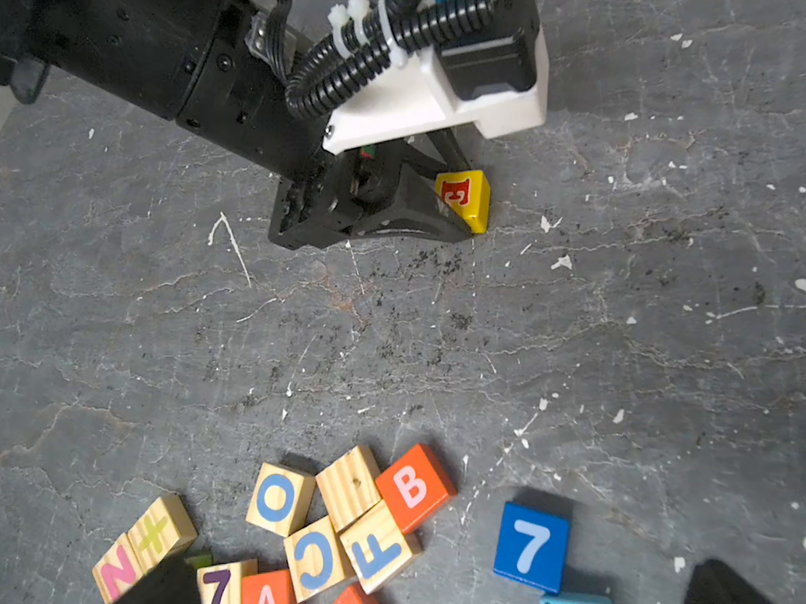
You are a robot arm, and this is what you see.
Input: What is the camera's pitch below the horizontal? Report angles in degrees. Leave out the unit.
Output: 59
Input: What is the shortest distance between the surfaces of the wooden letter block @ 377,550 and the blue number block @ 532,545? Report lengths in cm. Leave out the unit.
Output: 3.9
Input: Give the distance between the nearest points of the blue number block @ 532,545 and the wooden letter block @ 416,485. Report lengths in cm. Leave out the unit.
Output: 2.8
